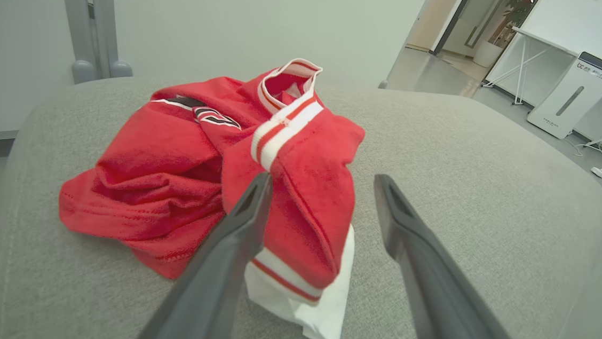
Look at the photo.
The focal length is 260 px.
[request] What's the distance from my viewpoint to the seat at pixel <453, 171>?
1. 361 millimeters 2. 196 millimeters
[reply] 1.
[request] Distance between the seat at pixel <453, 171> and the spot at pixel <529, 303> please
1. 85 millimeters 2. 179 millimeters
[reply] 2.
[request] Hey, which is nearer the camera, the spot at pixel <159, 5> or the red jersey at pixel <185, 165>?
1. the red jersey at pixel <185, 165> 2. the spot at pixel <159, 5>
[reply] 1.
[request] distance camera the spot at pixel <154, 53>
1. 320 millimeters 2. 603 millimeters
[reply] 2.
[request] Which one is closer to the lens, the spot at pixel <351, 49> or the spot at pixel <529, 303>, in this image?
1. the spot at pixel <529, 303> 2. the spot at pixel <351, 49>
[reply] 1.
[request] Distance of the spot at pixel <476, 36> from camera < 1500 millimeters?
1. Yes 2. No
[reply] 2.
